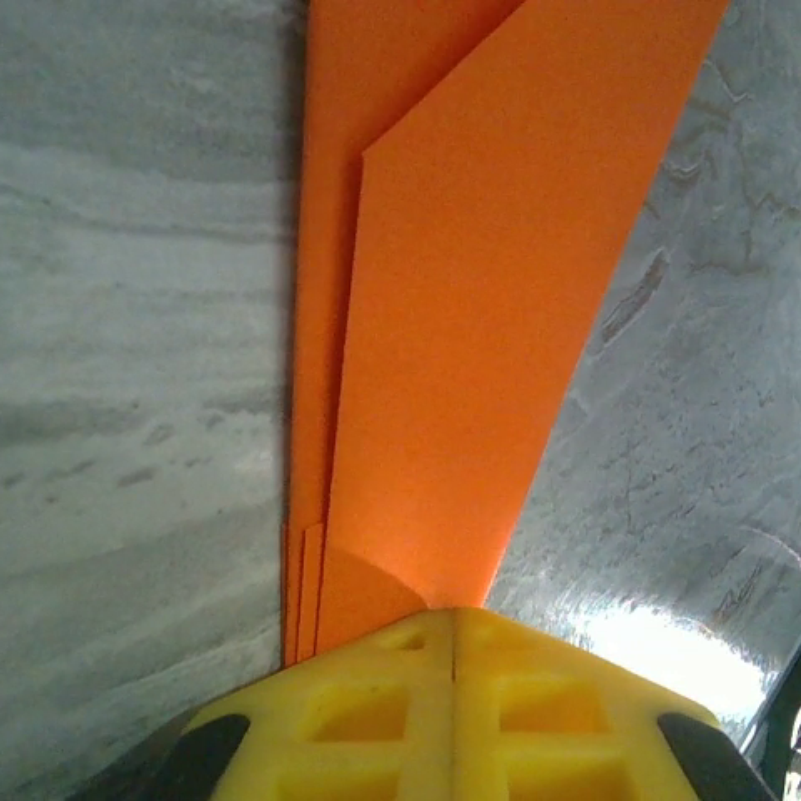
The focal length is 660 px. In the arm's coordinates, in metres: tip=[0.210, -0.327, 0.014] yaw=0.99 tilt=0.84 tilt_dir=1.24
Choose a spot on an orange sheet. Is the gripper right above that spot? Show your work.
Orange sheet: at (488, 134)
Spot straight below the gripper: (432, 639)
Offset right in the image ≈ 0.003 m
Offset up in the image ≈ 0.068 m
Image right, in the arm's axes = (cos(yaw), sin(yaw)) = (cos(0.99), sin(0.99)) = (0.549, 0.836)
Image up, in the arm's axes = (-sin(yaw), cos(yaw)) = (-0.836, 0.549)
Move = offset right × image right + offset up × image up = 0.003 × (0.549, 0.836) + 0.068 × (-0.836, 0.549) = (-0.055, 0.040) m
Target = tip + move = (0.210, -0.327) + (-0.055, 0.040) = (0.155, -0.287) m
Length of the move = √((-0.055)² + 0.040²) = 0.068 m
Lined up (within 0.02 m)? 0.068 ≥ 0.02, so no
